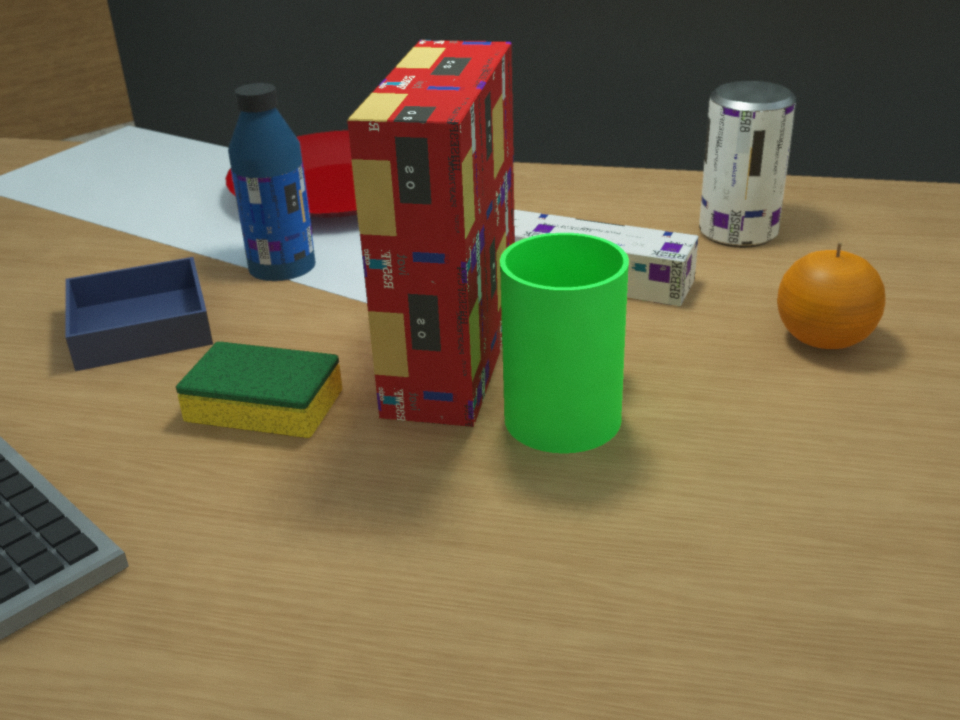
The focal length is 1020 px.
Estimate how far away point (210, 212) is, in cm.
94.9
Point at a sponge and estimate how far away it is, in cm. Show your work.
Position in the image: (260, 389)
Edges: (181, 380), (336, 397)
Span in pixels = √((336 − 181)² + (397 − 380)²) = 156 px
Real span ≈ 9.8 cm
Distance = focal length × real span / span in pixels = 1020 × 9.8 / 156 = 64.1 cm
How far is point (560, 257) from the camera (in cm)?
63.1
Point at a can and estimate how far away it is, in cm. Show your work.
Position in the image: (746, 162)
Edges: (736, 247), (754, 81)
Span in pixels = √((754 − 736)² + (247 − 81)²) = 167 px
Real span ≈ 13.3 cm
Distance = focal length × real span / span in pixels = 1020 × 13.3 / 167 = 81.2 cm
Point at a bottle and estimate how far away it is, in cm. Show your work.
Position in the image: (270, 188)
Edges: (253, 84), (285, 279)
Span in pixels = √((285 − 253)² + (279 − 84)²) = 198 px
Real span ≈ 15.3 cm
Distance = focal length × real span / span in pixels = 1020 × 15.3 / 198 = 78.8 cm
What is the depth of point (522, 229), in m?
0.803
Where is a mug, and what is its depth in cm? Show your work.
Position in the image: (563, 340)
Edges: (564, 232), (564, 452)
Span in pixels = 452 − 232 = 220 px
Real span ≈ 13.4 cm
Distance = focal length × real span / span in pixels = 1020 × 13.4 / 220 = 62.1 cm
